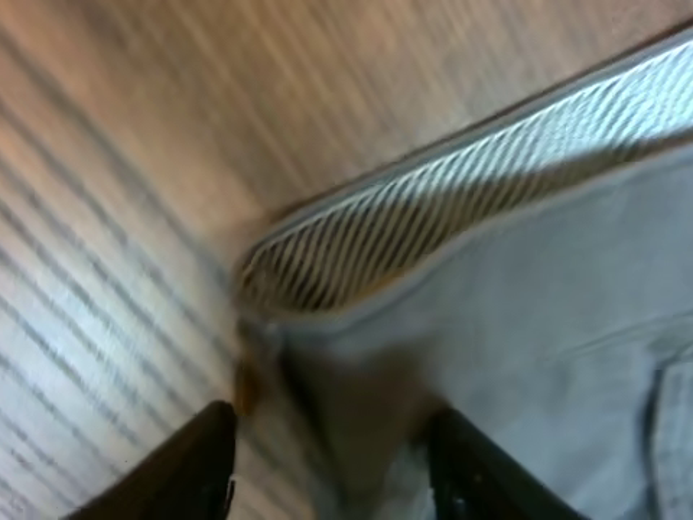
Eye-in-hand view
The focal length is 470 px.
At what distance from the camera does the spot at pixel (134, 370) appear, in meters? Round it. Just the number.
0.10
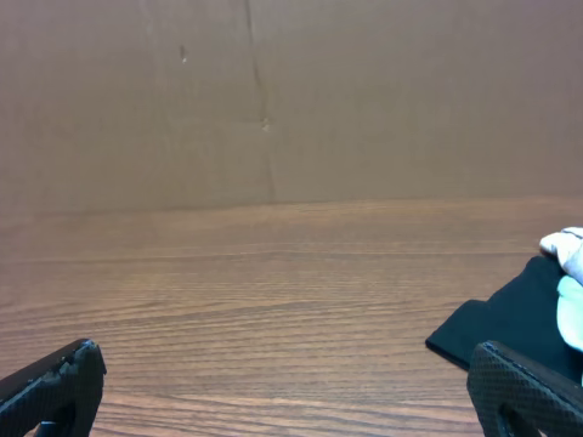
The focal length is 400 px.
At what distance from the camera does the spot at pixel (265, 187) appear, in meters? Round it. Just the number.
0.63
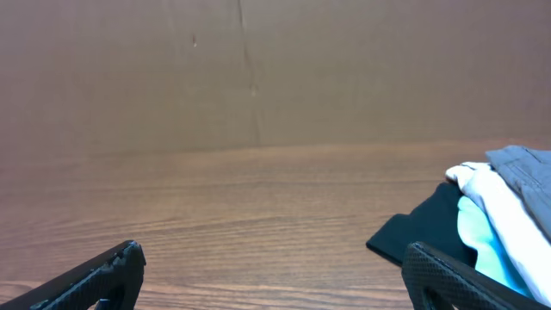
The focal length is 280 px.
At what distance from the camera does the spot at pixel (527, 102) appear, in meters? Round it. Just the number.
0.54
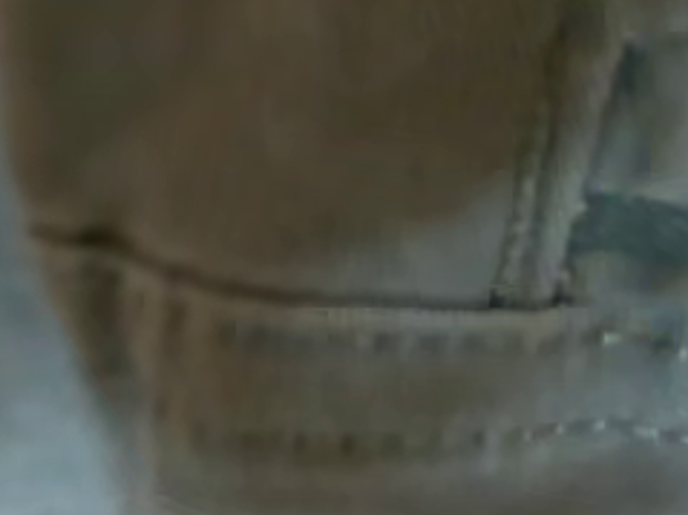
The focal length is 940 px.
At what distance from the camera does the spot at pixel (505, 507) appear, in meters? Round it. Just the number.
0.10
